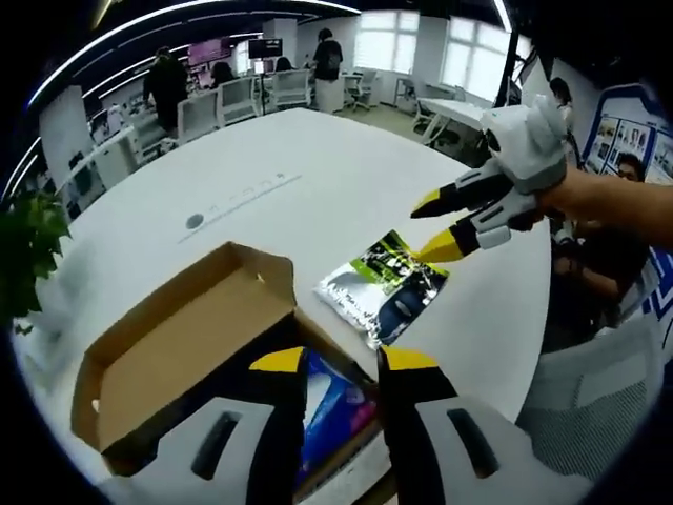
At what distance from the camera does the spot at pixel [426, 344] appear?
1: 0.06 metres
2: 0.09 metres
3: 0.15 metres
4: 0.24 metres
4
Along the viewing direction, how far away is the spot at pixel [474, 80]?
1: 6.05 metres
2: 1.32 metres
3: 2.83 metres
3
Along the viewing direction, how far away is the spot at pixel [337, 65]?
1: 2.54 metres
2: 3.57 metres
1
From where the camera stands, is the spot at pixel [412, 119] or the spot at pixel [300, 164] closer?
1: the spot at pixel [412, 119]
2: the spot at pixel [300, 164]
2
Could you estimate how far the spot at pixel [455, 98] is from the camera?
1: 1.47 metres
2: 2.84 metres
2
